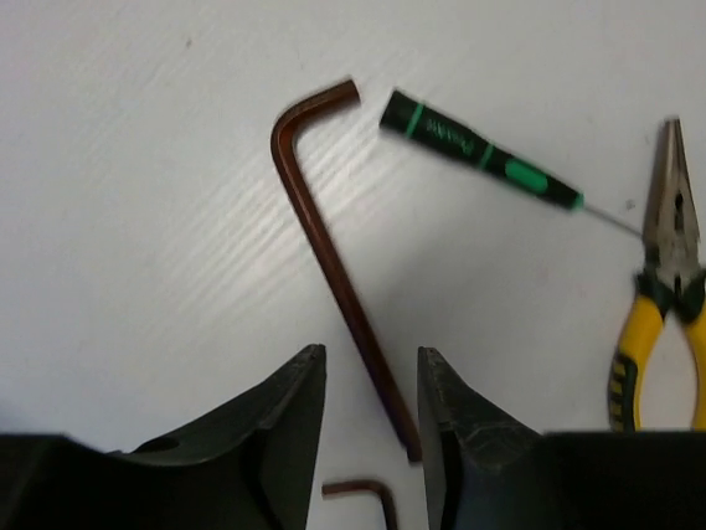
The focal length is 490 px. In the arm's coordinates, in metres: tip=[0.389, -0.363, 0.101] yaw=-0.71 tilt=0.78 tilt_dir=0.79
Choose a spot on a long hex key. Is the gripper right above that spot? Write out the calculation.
Long hex key: pixel (340, 96)
Going straight down, the gripper lands at: (366, 319)
Offset right in the picture ≈ -0.011 m
Offset up in the picture ≈ 0.100 m
Picture right, in the arm's axes = (cos(yaw), sin(yaw)) = (cos(-0.71), sin(-0.71)) = (0.758, -0.652)
Picture up, in the arm's axes = (-sin(yaw), cos(yaw)) = (0.652, 0.758)
Move = offset right * picture right + offset up * picture up = -0.011 * (0.758, -0.652) + 0.100 * (0.652, 0.758) = (0.057, 0.083) m
New position = tip + move = (0.389, -0.363) + (0.057, 0.083) = (0.446, -0.280) m
Length of the move = sqrt(0.057^2 + 0.083^2) = 0.101 m
Lined up (within 0.02 m)? 0.101 >= 0.02, so no
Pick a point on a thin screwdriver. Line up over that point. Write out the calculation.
Thin screwdriver: pixel (420, 123)
Going straight down, the gripper lands at: (366, 319)
Offset right in the picture ≈ 0.023 m
Offset up in the picture ≈ 0.086 m
Picture right, in the arm's axes = (cos(yaw), sin(yaw)) = (cos(-0.71), sin(-0.71)) = (0.758, -0.652)
Picture up, in the arm's axes = (-sin(yaw), cos(yaw)) = (0.652, 0.758)
Move = offset right * picture right + offset up * picture up = 0.023 * (0.758, -0.652) + 0.086 * (0.652, 0.758) = (0.074, 0.050) m
New position = tip + move = (0.389, -0.363) + (0.074, 0.050) = (0.463, -0.313) m
Length of the move = sqrt(0.074^2 + 0.050^2) = 0.089 m
Lined up before moving (within 0.02 m)? 0.089 >= 0.02, so no
